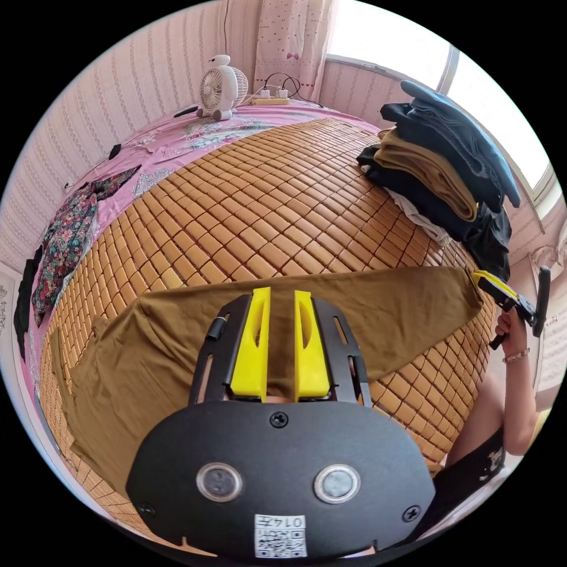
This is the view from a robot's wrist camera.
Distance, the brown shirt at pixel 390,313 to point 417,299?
That's roughly 5.7 cm.
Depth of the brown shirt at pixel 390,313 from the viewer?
Approximately 18.4 cm.
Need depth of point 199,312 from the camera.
Somewhere near 17.6 cm.
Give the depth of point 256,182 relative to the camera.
Somewhere near 25.6 cm.
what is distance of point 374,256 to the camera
About 21.3 cm.
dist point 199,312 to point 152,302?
The distance is about 7.5 cm.
